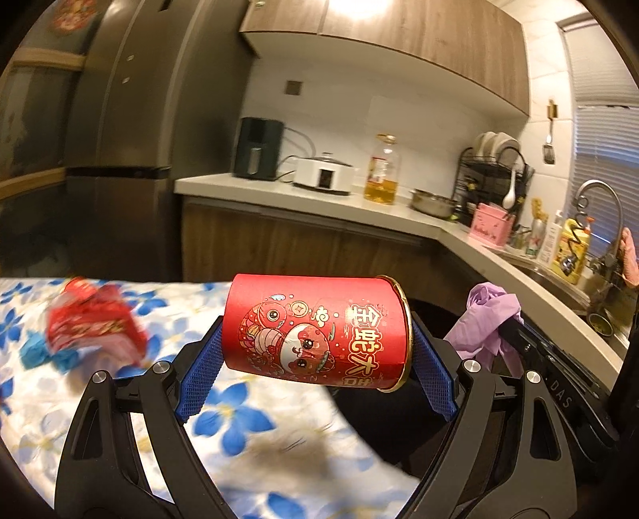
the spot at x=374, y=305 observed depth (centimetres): 10
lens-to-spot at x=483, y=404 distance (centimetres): 5
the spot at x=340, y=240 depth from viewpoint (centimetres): 84
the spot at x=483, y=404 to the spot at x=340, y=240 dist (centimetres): 79
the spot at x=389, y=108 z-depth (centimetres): 114
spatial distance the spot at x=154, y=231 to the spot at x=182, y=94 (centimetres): 49
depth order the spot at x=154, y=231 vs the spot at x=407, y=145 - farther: spot at x=407, y=145
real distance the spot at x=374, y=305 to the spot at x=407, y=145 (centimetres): 136
